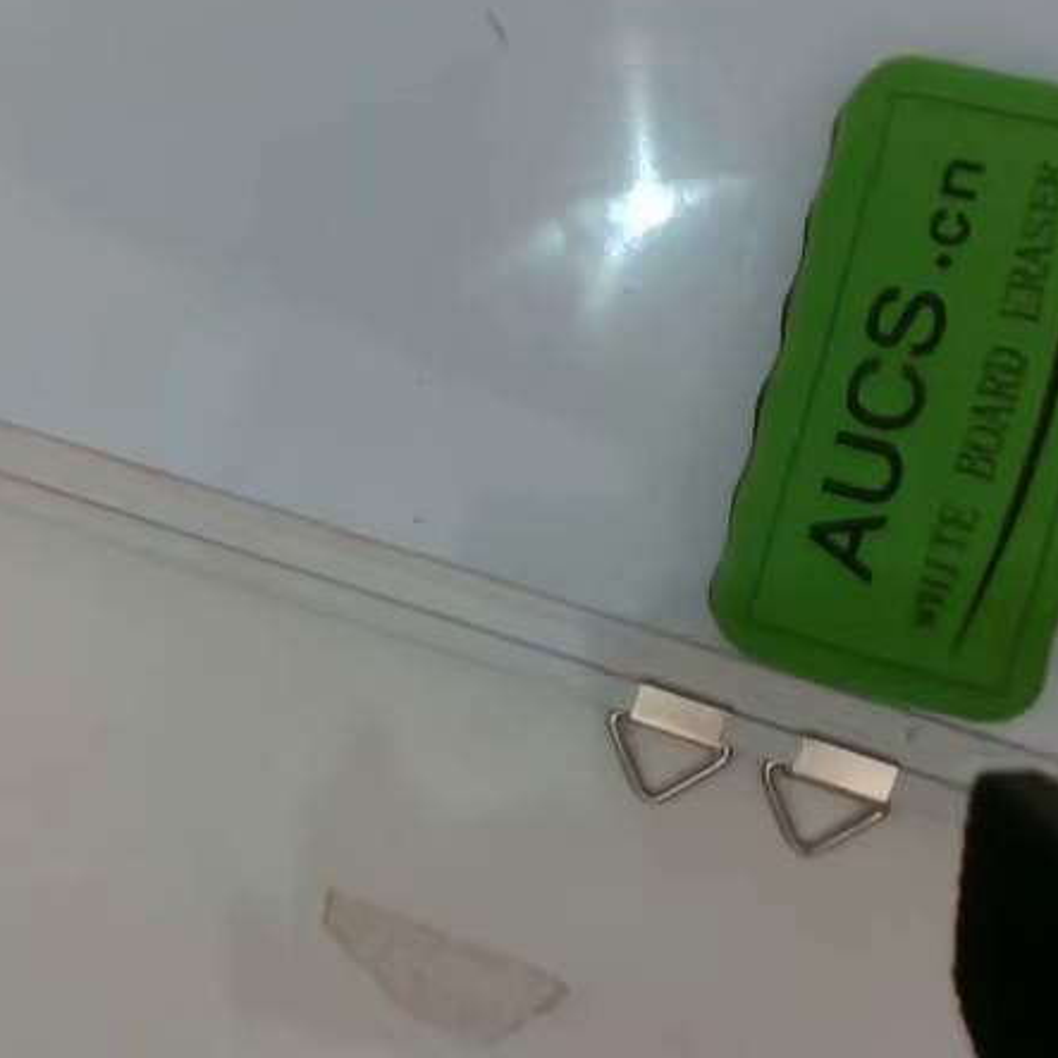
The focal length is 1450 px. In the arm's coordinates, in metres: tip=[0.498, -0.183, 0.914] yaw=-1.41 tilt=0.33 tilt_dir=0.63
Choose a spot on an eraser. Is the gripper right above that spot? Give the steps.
Eraser: pixel (973, 292)
Where the gripper would land: (535, 546)
Error right in the image: about 0.078 m
Error up in the image: about 0.050 m
Image right, in the arm's axes = (cos(yaw), sin(yaw)) = (cos(-1.41), sin(-1.41)) = (0.160, -0.987)
Image up, in the arm's axes = (-sin(yaw), cos(yaw)) = (0.987, 0.160)
Move = error right * image right + error up * image up = 0.078 * (0.160, -0.987) + 0.050 * (0.987, 0.160) = (0.062, -0.069) m
New position = tip + move = (0.498, -0.183) + (0.062, -0.069) = (0.560, -0.252) m
Distance to move = sqrt(0.062^2 + (-0.069)^2) = 0.093 m
Lined up (within 0.02 m)? 0.093 >= 0.02, so no
